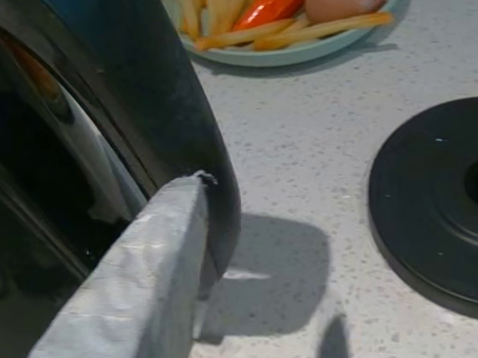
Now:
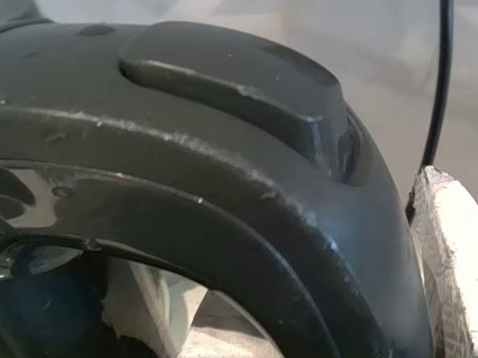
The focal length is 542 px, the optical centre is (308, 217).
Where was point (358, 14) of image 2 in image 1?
out of view
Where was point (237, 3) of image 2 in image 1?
out of view
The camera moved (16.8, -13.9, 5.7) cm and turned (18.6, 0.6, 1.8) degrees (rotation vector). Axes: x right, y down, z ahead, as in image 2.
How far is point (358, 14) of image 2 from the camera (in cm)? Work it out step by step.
In image 1: out of view, so can't triangulate
Depth by eye ≈ 33.9 cm
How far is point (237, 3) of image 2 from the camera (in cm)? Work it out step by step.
In image 1: out of view, so can't triangulate
Depth by eye ≈ 34.9 cm
